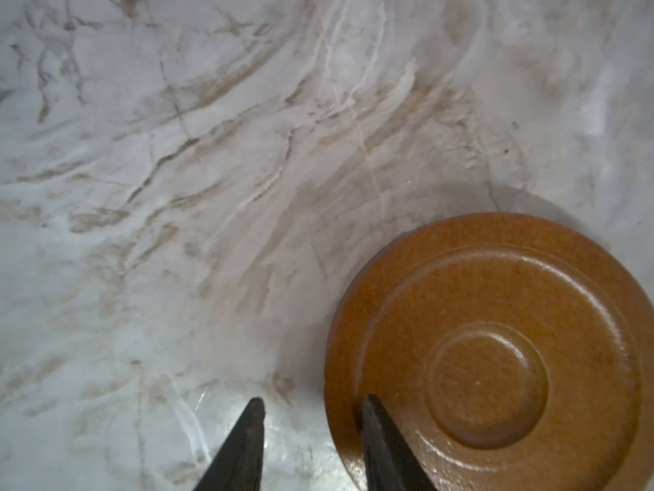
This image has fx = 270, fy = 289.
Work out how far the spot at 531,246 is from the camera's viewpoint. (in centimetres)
9.5 centimetres

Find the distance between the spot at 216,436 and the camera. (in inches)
4.2 inches

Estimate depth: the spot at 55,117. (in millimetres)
111 millimetres

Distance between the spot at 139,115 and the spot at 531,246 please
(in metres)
0.153 metres

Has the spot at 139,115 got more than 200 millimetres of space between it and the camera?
No

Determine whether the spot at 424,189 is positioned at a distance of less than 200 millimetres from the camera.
Yes

